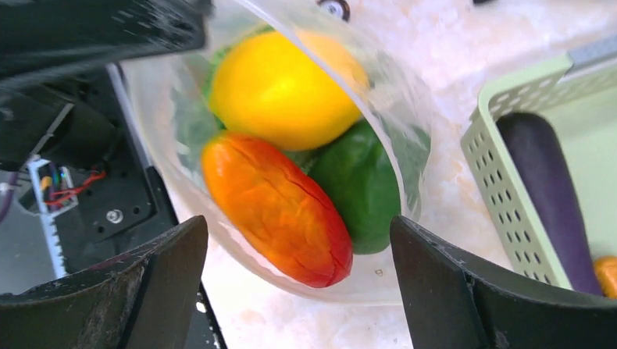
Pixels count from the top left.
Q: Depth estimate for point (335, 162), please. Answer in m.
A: 0.193
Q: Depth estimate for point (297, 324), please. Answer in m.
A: 0.287
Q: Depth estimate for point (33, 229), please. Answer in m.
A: 0.338
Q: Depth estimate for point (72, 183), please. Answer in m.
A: 0.339
